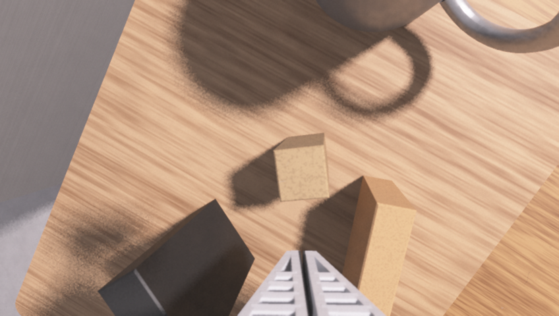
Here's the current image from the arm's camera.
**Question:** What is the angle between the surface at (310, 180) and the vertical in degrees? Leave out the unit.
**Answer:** 90

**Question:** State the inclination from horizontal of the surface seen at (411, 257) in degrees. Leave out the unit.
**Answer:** 0

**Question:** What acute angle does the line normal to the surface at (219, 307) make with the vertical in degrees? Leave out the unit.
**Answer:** 90

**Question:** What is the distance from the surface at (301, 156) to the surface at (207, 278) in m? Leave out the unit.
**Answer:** 0.081

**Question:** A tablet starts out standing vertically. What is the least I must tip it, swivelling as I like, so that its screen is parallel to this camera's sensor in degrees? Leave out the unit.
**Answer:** 78

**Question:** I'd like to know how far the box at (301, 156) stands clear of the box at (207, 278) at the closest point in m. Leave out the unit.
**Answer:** 0.055

